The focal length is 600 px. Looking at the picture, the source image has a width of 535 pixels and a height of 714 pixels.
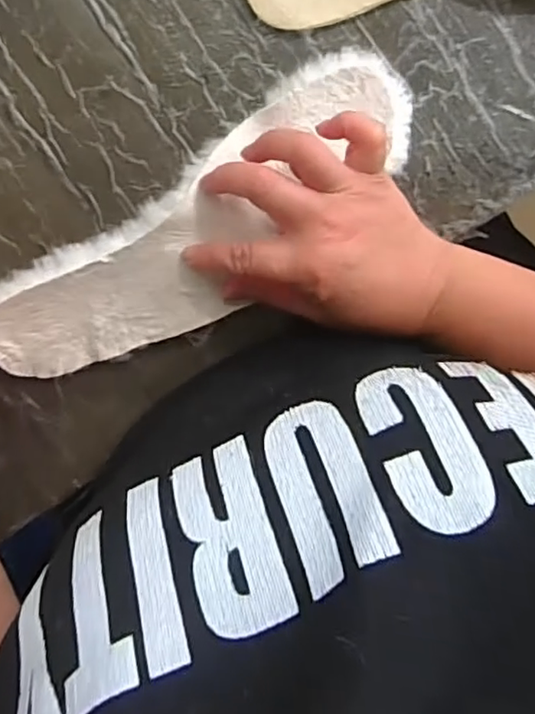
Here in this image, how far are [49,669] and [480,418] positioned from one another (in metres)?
0.19

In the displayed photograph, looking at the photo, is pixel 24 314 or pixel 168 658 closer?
pixel 168 658

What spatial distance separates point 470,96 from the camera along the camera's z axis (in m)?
0.34

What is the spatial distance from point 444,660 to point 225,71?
0.30 meters

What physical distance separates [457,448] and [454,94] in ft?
0.70

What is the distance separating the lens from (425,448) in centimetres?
24.3

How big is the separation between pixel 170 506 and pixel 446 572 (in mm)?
108

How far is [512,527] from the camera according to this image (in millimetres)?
223

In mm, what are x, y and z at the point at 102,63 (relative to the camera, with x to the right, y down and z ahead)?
(-102, -182, 334)

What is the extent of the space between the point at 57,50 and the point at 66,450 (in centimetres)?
26.1

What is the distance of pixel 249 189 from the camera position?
0.959ft

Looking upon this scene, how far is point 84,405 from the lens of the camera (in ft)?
1.33

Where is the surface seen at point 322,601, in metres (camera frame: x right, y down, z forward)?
(0.017, 0.077, 0.229)

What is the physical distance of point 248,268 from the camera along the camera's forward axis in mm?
313

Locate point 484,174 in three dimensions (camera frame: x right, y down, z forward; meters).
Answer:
(0.129, -0.110, 0.349)

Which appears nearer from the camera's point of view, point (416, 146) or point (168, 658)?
point (168, 658)

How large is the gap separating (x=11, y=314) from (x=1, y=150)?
10.5cm

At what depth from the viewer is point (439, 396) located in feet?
0.84

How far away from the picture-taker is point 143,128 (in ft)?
1.14

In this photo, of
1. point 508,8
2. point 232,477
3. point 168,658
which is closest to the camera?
point 168,658

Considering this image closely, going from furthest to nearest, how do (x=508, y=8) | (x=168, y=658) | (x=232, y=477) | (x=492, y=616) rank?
(x=508, y=8) > (x=232, y=477) > (x=168, y=658) > (x=492, y=616)

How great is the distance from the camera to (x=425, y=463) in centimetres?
24.0

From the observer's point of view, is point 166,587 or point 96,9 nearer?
point 166,587
